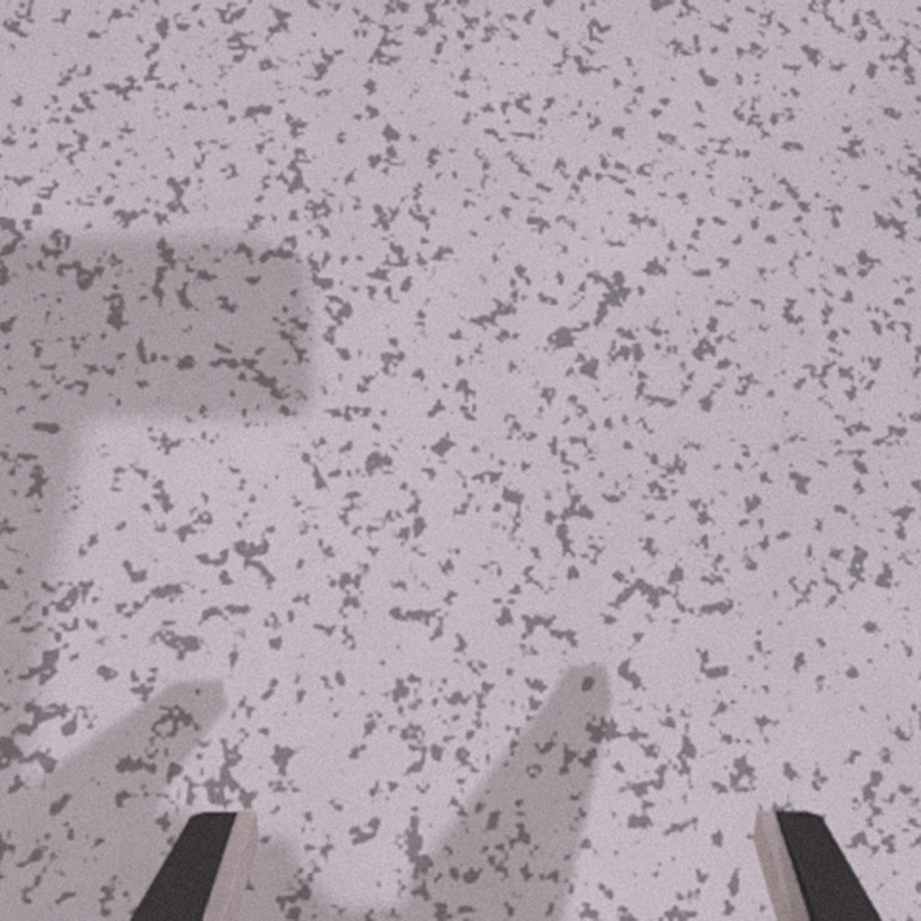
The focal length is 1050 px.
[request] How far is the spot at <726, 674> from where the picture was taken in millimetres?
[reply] 199 mm
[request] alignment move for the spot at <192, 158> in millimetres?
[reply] Left 64 mm, up 63 mm
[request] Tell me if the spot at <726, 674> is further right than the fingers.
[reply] Yes
